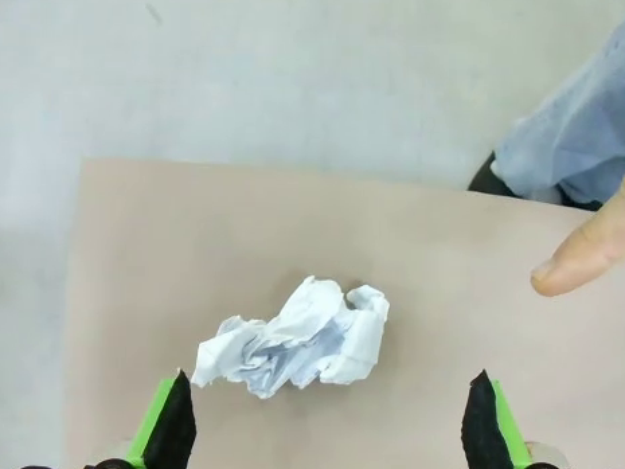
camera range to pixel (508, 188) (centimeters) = 89.3
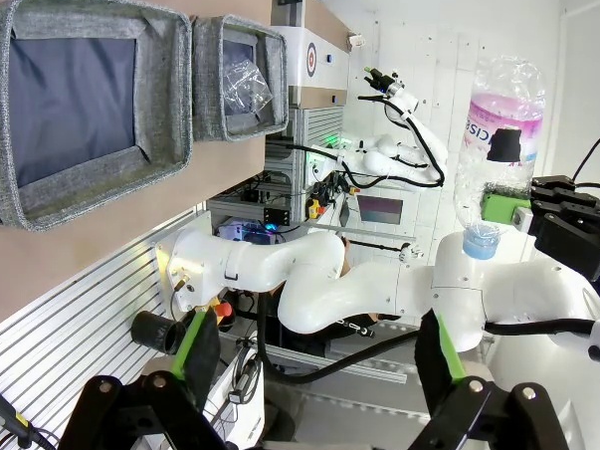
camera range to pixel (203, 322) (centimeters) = 12.7
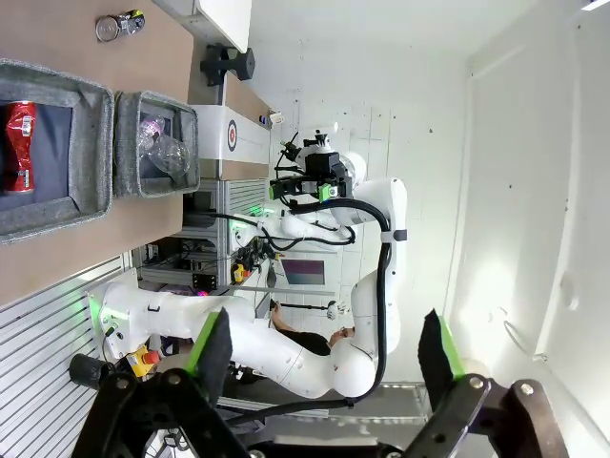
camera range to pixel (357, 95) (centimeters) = 325.0
